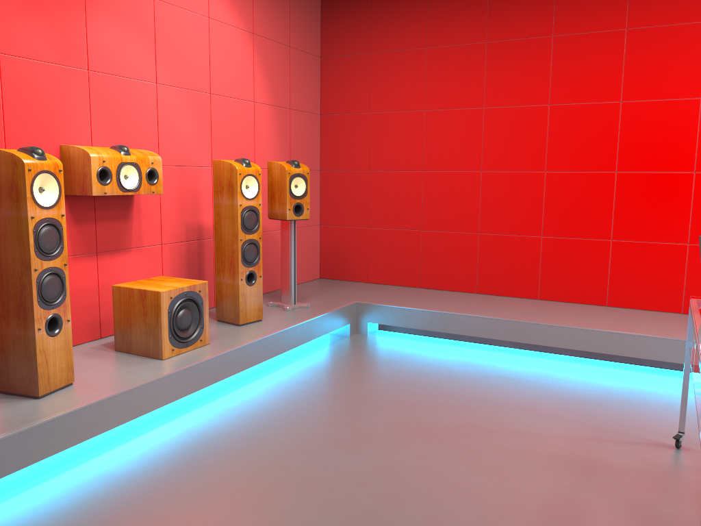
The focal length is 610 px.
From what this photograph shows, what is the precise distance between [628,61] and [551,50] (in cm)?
54

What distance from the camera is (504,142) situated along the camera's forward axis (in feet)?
15.7

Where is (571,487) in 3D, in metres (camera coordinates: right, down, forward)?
(0.86, 0.88, 2.37)

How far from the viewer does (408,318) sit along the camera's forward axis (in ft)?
14.6

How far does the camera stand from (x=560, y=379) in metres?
3.66

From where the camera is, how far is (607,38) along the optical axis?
4.35 m

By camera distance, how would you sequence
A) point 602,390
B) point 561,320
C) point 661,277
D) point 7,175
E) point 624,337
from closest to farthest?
point 7,175, point 602,390, point 624,337, point 561,320, point 661,277

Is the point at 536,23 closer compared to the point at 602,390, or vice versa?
the point at 602,390

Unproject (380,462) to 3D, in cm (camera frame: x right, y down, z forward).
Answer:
(13, 84, 256)

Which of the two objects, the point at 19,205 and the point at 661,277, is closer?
the point at 19,205

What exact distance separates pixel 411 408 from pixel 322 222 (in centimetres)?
277

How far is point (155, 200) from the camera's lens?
3801 millimetres

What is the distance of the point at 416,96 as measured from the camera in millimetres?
5057

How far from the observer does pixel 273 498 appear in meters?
2.26

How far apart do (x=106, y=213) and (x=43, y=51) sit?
2.95 feet

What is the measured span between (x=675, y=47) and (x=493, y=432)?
304 centimetres

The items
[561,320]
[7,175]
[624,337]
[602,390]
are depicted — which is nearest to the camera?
[7,175]

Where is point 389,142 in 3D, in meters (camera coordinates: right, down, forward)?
(0.34, -1.03, 5.22)

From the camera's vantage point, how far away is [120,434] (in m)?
2.81

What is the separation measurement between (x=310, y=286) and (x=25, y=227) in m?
3.00

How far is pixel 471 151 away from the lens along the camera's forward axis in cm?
490

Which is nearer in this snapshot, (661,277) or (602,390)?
(602,390)

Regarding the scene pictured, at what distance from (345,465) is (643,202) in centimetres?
309
